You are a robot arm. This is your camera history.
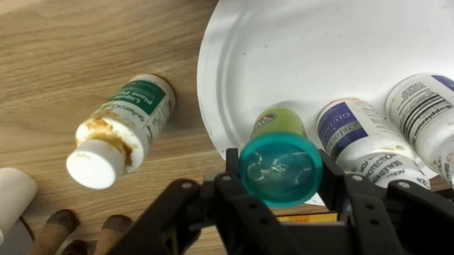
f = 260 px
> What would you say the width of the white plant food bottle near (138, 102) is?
Approximately 1.6 inches
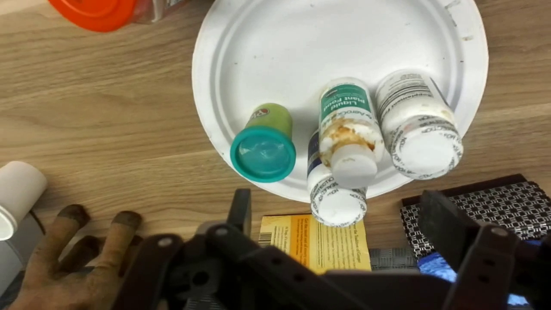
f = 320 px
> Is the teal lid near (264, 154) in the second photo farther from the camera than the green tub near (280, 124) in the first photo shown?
Yes
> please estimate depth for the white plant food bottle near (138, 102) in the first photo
Approximately 6.6 inches
